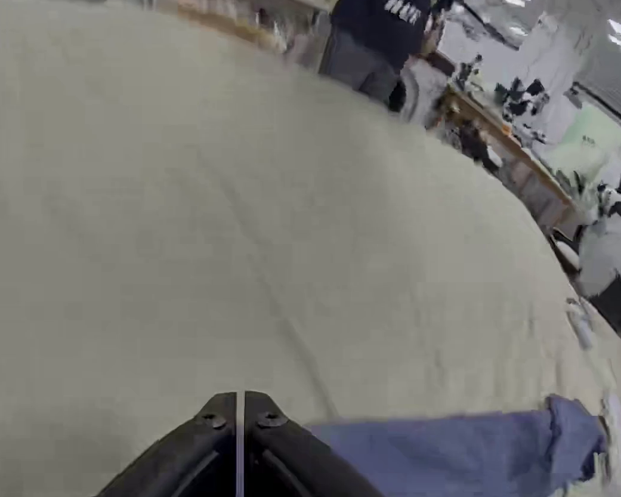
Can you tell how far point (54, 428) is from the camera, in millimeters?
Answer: 108 mm, roughly.
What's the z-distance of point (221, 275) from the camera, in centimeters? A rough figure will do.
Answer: It's roughly 21 cm from the lens.
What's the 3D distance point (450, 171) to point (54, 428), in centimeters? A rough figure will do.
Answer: They're about 73 cm apart.
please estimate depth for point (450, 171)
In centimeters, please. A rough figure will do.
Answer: That's 67 cm.
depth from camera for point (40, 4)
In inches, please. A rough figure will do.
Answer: It's about 10 in away.
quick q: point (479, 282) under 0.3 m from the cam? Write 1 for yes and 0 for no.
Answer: 0
